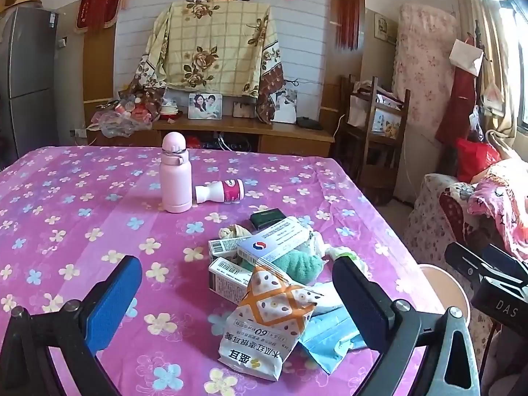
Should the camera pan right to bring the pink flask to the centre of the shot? no
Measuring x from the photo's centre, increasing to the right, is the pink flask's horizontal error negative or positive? negative
